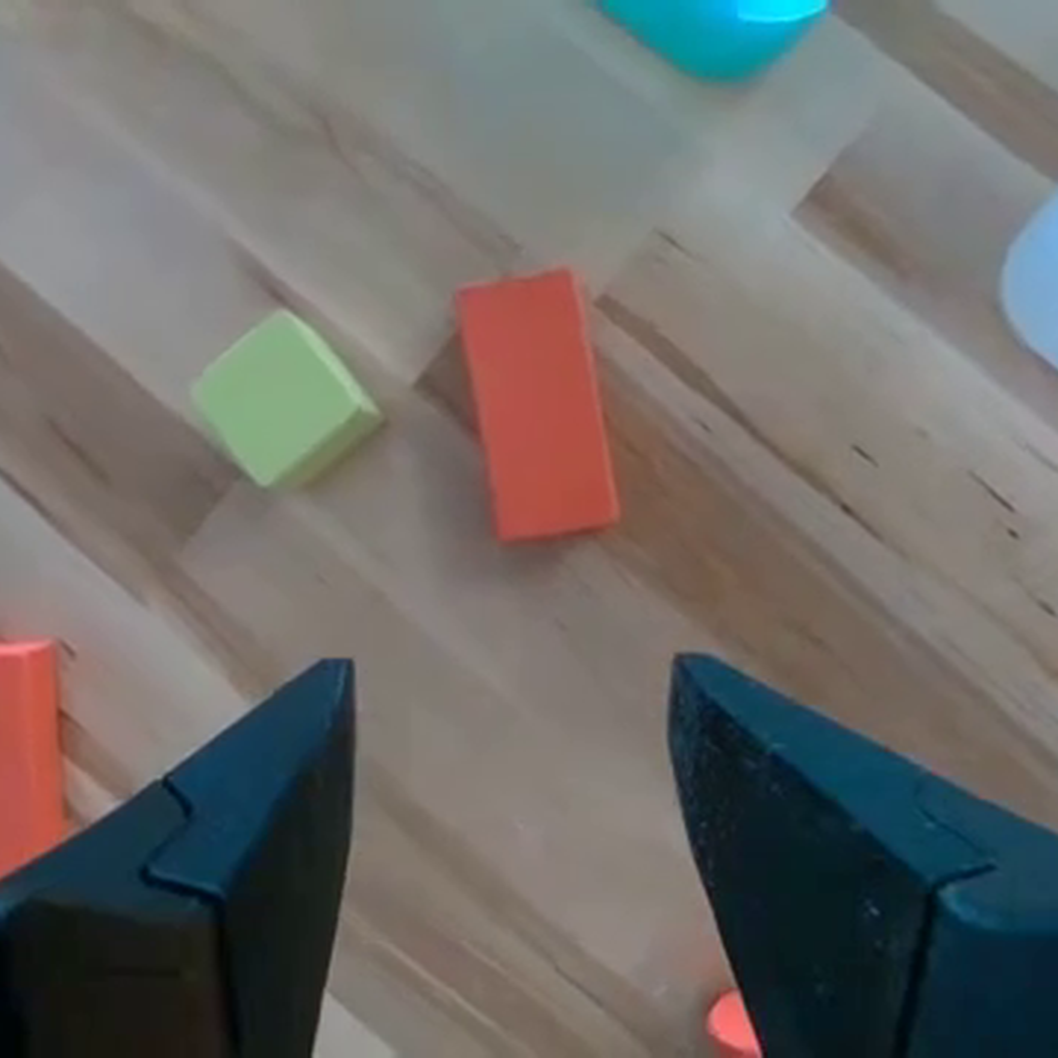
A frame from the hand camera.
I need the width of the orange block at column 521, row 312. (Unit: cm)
roughly 2.8 cm
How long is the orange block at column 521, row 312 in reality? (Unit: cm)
roughly 6.0 cm
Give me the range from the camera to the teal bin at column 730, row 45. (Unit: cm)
roughly 20.7 cm
